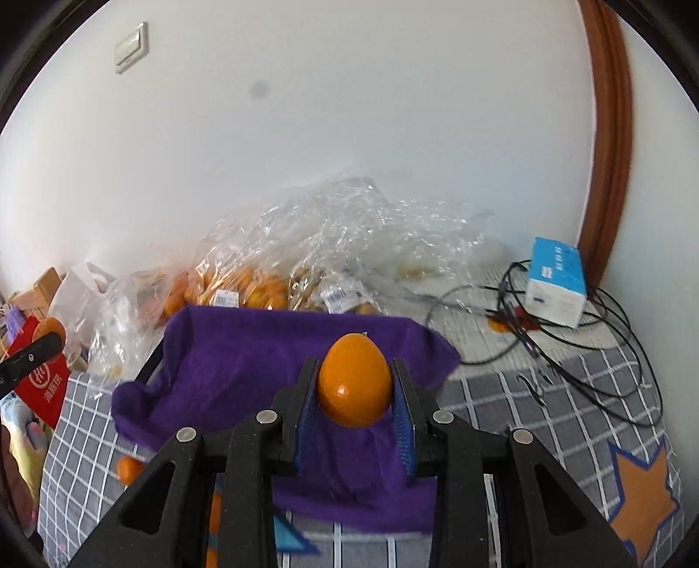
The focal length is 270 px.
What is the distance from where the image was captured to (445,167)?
0.345 m

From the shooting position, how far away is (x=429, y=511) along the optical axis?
0.140 m

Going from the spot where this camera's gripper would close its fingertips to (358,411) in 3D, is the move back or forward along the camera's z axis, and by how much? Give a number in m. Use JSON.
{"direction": "back", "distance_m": 0.039}

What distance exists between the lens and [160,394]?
0.855ft

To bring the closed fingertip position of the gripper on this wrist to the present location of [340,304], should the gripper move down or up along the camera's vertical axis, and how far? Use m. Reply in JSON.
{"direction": "up", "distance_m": 0.028}

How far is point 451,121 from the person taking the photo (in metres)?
0.301

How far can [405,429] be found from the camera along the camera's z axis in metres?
0.075

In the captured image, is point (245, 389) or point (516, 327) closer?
point (245, 389)

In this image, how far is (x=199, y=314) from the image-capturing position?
34.4 cm

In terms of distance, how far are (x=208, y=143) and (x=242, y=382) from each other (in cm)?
35.8

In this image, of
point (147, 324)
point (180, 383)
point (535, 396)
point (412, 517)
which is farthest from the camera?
point (147, 324)

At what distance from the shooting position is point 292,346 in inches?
12.44

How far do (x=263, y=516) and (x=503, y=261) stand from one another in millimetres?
484

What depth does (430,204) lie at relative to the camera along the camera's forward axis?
1.030ft

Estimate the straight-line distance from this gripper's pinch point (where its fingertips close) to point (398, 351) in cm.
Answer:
15.7

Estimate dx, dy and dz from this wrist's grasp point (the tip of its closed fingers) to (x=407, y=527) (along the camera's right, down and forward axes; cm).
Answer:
(3.8, 13.5, 1.5)

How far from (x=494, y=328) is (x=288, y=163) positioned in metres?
0.365

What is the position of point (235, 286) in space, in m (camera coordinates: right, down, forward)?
(-0.177, -0.016, 0.374)

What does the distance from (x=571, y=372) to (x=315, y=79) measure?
19.42 inches

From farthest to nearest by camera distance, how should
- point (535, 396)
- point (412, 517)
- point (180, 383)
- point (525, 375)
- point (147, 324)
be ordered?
point (147, 324) > point (180, 383) > point (525, 375) > point (535, 396) > point (412, 517)

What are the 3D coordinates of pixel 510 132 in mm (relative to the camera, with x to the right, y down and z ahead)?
(234, -247, 296)

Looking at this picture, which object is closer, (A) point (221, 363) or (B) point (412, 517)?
(B) point (412, 517)

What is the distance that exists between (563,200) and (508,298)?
22.8 centimetres

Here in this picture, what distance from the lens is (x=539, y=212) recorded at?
367mm

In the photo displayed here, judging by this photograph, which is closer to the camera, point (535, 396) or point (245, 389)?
point (535, 396)

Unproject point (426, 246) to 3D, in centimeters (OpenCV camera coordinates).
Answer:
(9.3, -6.7, 33.9)

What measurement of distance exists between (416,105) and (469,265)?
0.773 feet
